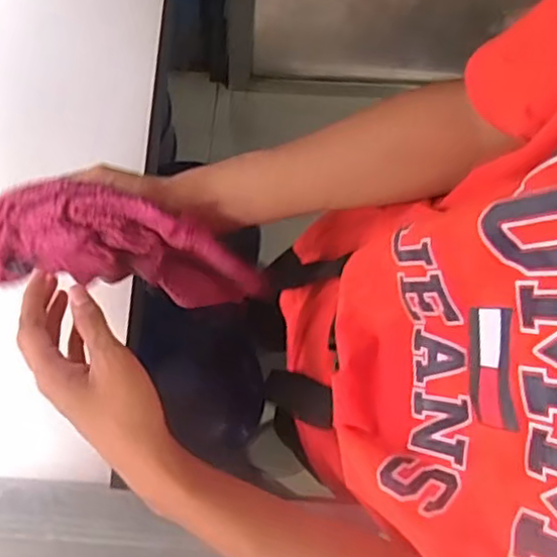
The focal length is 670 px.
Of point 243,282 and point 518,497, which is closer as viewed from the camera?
point 518,497

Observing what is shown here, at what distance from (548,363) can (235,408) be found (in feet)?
2.963

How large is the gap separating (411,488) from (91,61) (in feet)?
1.620

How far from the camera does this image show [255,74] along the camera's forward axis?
1.573 metres

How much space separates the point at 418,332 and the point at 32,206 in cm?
28.7

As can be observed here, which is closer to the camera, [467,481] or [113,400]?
[467,481]

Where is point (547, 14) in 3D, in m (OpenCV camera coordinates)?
(0.129, -0.128, 0.328)

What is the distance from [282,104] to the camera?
169.5cm

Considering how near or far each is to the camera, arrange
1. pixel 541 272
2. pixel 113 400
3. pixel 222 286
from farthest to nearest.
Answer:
pixel 222 286
pixel 113 400
pixel 541 272

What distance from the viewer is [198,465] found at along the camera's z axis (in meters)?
0.424

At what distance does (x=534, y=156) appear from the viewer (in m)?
0.345

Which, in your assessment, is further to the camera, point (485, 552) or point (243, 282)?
point (243, 282)

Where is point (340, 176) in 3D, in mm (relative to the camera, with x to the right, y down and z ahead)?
(42, -72, 466)

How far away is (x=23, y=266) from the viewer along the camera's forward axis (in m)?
0.497

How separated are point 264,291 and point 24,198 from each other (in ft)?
0.656

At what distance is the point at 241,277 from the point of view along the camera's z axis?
522 millimetres

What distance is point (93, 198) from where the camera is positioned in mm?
477

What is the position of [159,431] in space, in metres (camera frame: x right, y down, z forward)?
(-0.075, 0.095, 0.422)

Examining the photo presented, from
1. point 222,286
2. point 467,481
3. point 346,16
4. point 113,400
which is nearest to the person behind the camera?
point 467,481

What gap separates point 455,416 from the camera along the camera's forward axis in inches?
15.25

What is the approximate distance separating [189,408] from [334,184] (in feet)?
2.494

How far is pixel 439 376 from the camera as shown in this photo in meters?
0.399

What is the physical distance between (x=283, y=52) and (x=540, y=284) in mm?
1590
